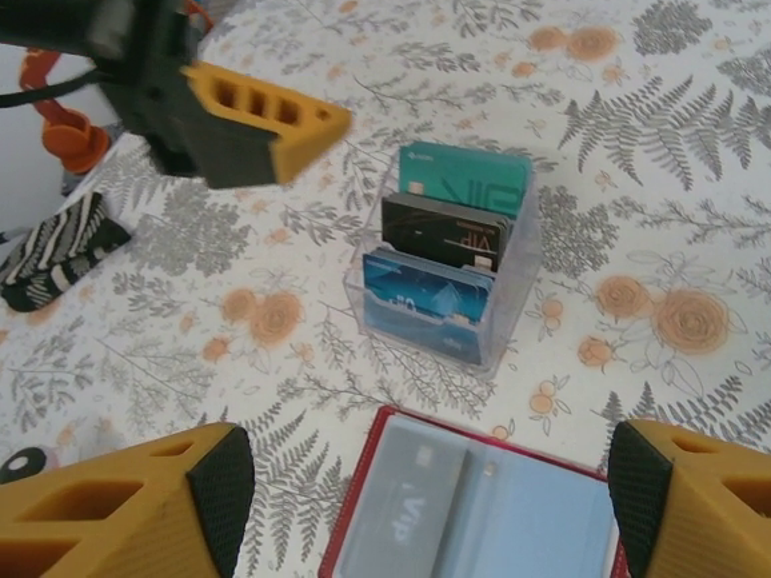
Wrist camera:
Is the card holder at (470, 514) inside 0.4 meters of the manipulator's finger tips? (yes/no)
Yes.
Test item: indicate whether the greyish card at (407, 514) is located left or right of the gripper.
Looks like left.
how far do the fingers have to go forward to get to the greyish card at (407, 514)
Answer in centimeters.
13.3 centimeters in the pointing direction.
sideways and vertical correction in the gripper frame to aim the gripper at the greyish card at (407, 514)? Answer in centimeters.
Shift 1.2 centimeters to the left and 19.1 centimeters down.
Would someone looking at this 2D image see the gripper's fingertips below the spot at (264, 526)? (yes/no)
No.
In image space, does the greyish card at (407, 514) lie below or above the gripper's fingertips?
In the picture, the greyish card at (407, 514) is below the gripper's fingertips.
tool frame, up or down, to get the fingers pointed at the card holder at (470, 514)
To aim directly at the card holder at (470, 514), the end effector must shift, in its own frame, down.
